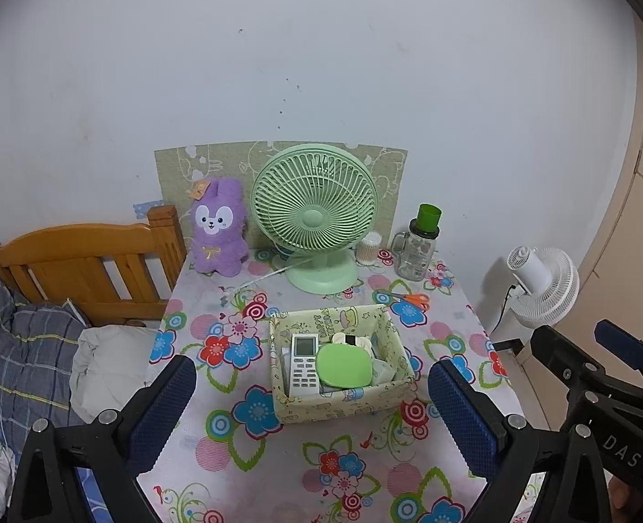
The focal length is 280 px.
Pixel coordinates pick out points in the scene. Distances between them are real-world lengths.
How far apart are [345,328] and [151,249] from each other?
54.4 centimetres

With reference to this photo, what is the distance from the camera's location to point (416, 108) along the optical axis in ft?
1.811

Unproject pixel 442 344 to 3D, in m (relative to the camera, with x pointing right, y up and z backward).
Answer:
(0.252, -0.167, -0.523)

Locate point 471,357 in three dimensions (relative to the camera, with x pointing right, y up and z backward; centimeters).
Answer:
(31.2, -19.2, -49.6)

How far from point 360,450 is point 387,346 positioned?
17.5 centimetres

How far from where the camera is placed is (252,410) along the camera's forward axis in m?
0.392

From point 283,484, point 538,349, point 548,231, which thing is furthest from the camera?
point 548,231

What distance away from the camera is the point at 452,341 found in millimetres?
527

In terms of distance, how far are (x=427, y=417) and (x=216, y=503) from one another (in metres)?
0.361

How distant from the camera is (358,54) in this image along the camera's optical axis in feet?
1.531

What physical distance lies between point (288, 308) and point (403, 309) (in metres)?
0.251

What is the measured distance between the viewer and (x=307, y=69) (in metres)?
0.480

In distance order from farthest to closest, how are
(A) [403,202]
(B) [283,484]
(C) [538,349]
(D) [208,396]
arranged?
(A) [403,202], (D) [208,396], (B) [283,484], (C) [538,349]

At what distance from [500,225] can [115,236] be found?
1.159m

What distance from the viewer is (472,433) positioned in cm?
6.6

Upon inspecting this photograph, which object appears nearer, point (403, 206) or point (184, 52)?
point (184, 52)

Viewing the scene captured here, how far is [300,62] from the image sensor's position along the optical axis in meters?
0.468

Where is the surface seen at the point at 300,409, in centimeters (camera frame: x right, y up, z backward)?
(-2.7, -19.8, -33.7)

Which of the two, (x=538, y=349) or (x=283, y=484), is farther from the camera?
(x=283, y=484)

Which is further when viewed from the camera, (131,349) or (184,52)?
(131,349)

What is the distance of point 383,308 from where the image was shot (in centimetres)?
46.4

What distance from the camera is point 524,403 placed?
1078 millimetres

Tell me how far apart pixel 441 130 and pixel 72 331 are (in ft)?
4.026
